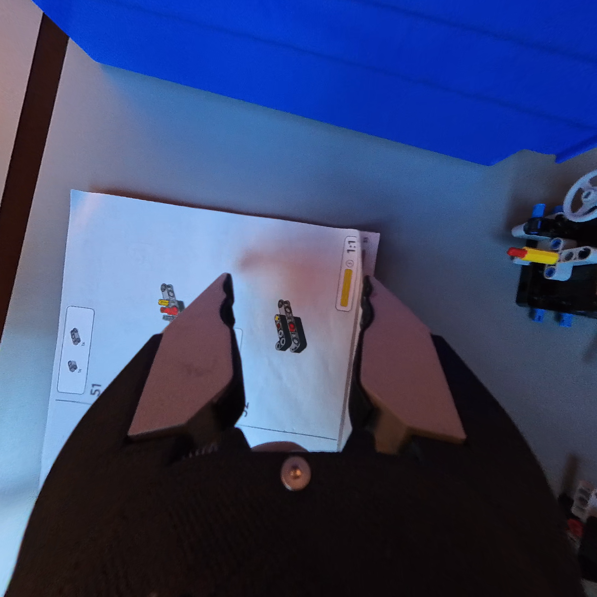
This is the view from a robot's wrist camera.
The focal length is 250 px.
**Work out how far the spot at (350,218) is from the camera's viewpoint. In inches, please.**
6.4 in

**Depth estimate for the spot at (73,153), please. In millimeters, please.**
164 mm

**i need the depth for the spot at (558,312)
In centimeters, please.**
16.0 cm

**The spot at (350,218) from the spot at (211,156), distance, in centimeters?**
9.9 cm

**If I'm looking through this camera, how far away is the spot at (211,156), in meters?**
0.163 m

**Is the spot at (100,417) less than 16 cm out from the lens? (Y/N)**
Y

